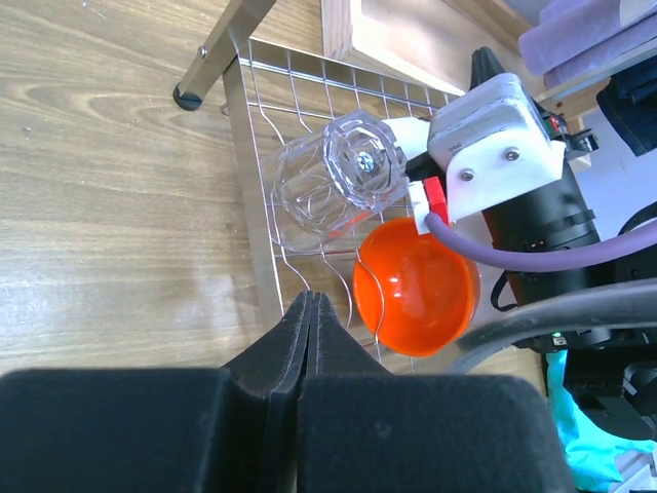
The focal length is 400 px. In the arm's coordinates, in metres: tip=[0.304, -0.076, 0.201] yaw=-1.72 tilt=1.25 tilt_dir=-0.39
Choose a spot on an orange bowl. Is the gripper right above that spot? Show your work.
Orange bowl: pixel (429, 285)
Going straight down, the gripper lands at: (174, 338)
Offset right in the picture: about 0.181 m
Offset up in the picture: about 0.047 m
Picture right, in the arm's axes = (cos(yaw), sin(yaw)) = (cos(-1.72), sin(-1.72)) = (-0.149, -0.989)
Picture up, in the arm's axes = (-sin(yaw), cos(yaw)) = (0.989, -0.149)
Move = offset right * picture right + offset up * picture up = 0.181 * (-0.149, -0.989) + 0.047 * (0.989, -0.149) = (0.020, -0.186) m
Goal = tip + move = (0.304, -0.076) + (0.020, -0.186) = (0.324, -0.262) m
Length of the move = sqrt(0.020^2 + (-0.186)^2) = 0.187 m
Lined up (within 0.02 m)? 0.187 >= 0.02, so no
